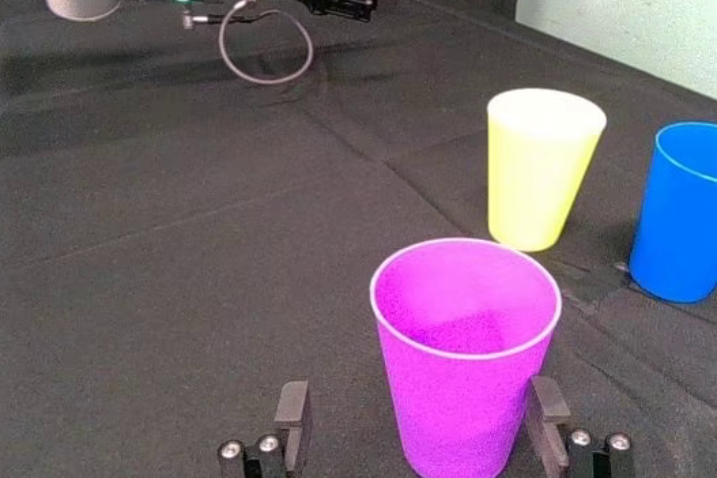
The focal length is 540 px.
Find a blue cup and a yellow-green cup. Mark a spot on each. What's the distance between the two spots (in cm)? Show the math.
Blue cup: pixel (706, 210), depth ≈ 25.0 cm
Yellow-green cup: pixel (542, 168), depth ≈ 28.3 cm
Gap in the image plane ≈ 7.2 cm
Depth gap = 28.3 - 25.0 = 3.3 cm
Straight-line distance = sqrt(gap in the image plane^2 + depth gap^2) = sqrt(7.2^2 + 3.3^2) = 7.9 cm
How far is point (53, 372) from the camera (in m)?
0.253
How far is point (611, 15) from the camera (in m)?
0.888
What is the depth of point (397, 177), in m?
0.395
